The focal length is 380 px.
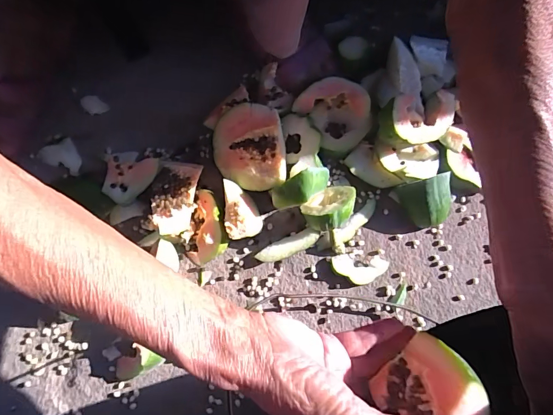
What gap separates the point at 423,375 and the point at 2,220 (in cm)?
25.4

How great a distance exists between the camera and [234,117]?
447mm

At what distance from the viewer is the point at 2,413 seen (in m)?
0.426

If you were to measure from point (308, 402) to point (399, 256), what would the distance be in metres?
0.318

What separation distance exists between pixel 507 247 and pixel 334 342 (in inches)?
5.05

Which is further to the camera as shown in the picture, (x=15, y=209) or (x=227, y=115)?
(x=227, y=115)

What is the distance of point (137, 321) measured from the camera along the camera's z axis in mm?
189

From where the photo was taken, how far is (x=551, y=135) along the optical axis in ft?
0.771

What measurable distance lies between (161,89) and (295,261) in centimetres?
28.6

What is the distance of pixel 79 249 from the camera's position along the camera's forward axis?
18.9 cm

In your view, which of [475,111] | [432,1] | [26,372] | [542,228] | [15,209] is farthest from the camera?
[432,1]

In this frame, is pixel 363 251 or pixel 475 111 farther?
pixel 363 251

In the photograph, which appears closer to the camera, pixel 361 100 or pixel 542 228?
pixel 542 228

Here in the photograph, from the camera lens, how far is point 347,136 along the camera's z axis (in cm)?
47.1

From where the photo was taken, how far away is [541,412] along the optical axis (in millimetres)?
241

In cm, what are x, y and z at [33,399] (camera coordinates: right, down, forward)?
(-27.7, 21.9, 43.0)

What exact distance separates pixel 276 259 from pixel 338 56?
0.911 ft

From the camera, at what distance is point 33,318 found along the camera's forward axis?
45.0cm

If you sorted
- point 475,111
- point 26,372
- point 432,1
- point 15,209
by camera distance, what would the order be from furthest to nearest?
point 432,1, point 26,372, point 475,111, point 15,209

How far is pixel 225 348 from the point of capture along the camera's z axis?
197 mm

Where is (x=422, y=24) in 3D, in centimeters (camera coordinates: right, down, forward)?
(20.8, -26.1, 53.8)

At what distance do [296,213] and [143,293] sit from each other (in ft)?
0.986

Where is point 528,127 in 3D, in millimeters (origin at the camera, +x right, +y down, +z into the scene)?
(155, -49, 232)
